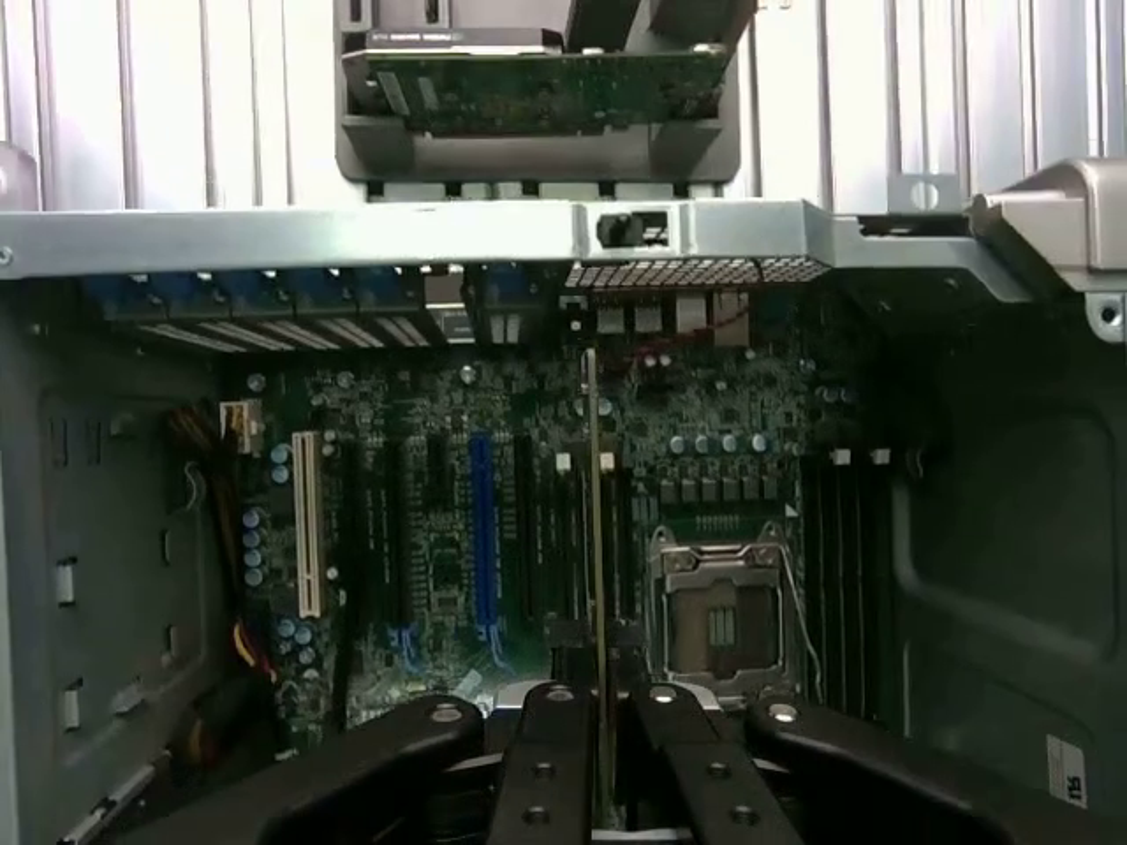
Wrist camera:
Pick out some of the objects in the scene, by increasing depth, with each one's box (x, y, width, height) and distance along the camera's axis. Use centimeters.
- green circuit board: [345, 48, 384, 89]; 30.1 cm
- green circuit board: [227, 336, 601, 412]; 34.0 cm

